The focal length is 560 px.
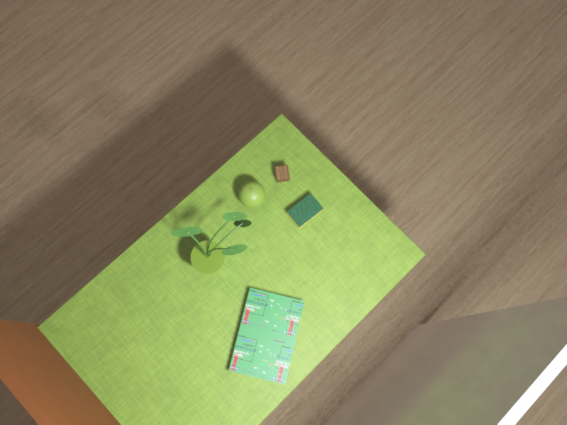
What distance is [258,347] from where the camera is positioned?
4.748ft

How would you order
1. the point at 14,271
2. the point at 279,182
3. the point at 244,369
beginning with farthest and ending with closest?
the point at 14,271, the point at 279,182, the point at 244,369

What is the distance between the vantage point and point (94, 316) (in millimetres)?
1469

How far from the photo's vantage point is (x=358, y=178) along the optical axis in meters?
2.33

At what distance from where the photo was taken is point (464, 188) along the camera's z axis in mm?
2343

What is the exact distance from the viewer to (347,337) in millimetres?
2170

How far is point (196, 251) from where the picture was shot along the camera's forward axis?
1445mm

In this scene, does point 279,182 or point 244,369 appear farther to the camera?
point 279,182

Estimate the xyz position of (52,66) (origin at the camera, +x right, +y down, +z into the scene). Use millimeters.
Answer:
(-976, -619, 2389)

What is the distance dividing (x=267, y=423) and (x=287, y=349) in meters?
0.76

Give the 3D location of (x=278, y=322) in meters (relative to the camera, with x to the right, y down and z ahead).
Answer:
(-0.014, 0.286, 1.465)

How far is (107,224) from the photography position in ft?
7.33

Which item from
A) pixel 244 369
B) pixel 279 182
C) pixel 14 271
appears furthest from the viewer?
pixel 14 271

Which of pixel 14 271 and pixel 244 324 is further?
pixel 14 271

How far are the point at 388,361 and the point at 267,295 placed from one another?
796 millimetres

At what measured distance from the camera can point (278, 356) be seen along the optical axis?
1.44 m

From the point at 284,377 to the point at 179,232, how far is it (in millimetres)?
478

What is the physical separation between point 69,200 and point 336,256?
1.24 meters

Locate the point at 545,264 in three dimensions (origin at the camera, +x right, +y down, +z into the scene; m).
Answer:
(1.057, 0.210, 2.279)

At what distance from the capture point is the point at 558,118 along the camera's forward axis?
2442 millimetres

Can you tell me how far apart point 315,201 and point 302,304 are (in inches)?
11.17

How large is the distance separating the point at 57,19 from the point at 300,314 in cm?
179.0
